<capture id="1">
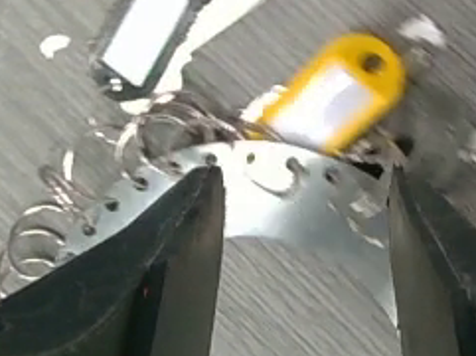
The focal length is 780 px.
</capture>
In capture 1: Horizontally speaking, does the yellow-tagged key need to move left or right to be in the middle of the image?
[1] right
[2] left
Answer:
2
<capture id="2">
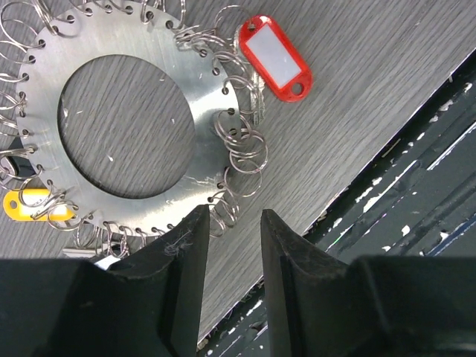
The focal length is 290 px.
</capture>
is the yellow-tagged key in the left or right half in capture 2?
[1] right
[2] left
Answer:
2
